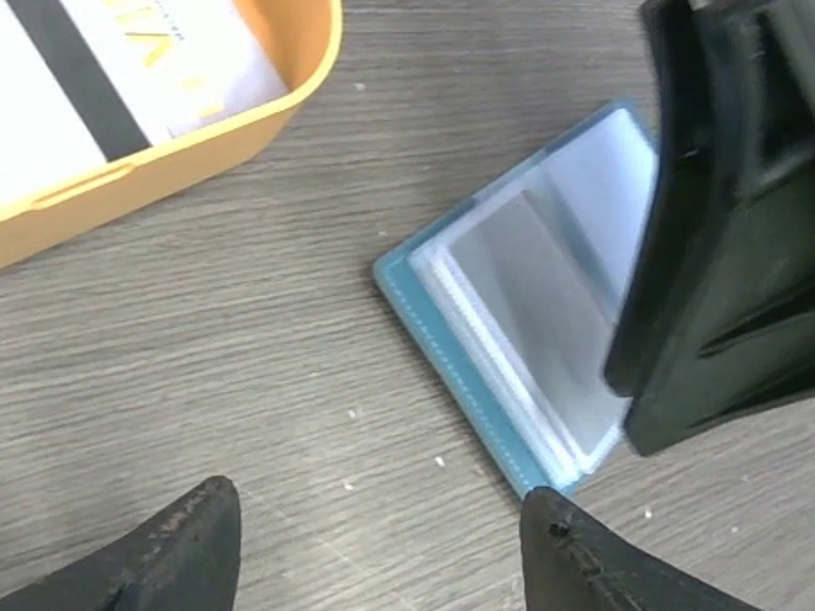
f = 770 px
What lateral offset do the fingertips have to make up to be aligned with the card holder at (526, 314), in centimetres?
right 4.9 cm
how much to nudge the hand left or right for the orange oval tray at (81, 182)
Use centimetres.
left 6.6 cm
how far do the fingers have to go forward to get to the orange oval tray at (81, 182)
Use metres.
0.066 m
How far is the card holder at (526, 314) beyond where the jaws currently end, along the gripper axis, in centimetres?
11.2 cm
